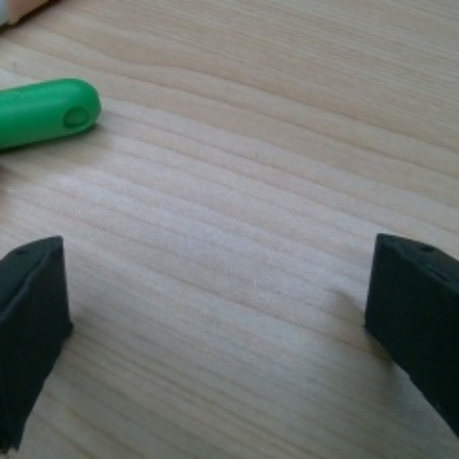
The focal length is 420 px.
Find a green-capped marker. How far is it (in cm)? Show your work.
Position in the image: (31, 113)
Edge pixels: (10, 90), (20, 144)
Size in the image = sqrt((20 - 10)^2 + (144 - 90)^2) = 55 px
True size ≈ 1.6 cm
Distance from the camera = focal length * true size / size in the image = 420 * 1.6 / 55 = 12.2 cm
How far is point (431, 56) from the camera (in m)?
0.16
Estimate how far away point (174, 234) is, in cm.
11.8
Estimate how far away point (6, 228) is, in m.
0.12
